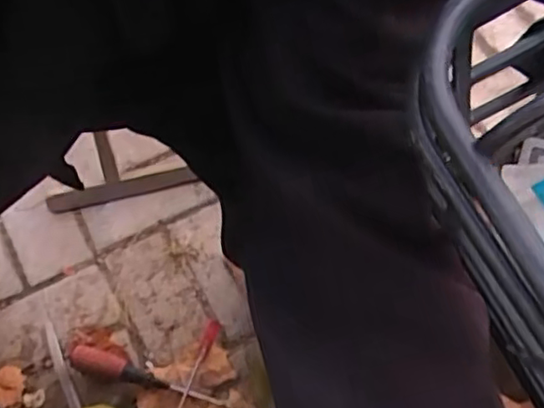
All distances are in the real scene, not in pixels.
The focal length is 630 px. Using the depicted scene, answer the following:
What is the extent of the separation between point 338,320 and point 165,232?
643mm

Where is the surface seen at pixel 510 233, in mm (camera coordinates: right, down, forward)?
(77, 10, 204)

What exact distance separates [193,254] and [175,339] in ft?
0.398

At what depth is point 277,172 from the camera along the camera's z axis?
30.9 cm

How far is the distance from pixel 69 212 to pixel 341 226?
0.703 meters

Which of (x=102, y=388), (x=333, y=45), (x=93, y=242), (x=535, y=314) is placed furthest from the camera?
(x=93, y=242)

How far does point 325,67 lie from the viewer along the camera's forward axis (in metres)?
0.287

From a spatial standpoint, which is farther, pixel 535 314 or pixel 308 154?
pixel 308 154

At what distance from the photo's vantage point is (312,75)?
289 mm

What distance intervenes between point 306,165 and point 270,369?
0.103m

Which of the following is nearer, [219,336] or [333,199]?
[333,199]

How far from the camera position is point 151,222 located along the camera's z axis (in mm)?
914

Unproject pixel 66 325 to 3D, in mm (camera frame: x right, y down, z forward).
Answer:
(-275, 163, 845)

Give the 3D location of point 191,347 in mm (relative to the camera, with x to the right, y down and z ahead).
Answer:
(-107, 190, 841)

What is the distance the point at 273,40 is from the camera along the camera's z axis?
28.7 cm

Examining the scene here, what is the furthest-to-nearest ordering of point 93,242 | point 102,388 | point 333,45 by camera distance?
point 93,242, point 102,388, point 333,45

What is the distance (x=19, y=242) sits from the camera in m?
0.897

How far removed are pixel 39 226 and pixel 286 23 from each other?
0.726 m

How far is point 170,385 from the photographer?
811 millimetres

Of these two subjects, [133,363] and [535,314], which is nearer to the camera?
[535,314]

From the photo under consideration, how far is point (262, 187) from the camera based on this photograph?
32.0cm

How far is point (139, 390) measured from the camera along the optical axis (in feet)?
2.653

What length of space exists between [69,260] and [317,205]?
2.194 ft
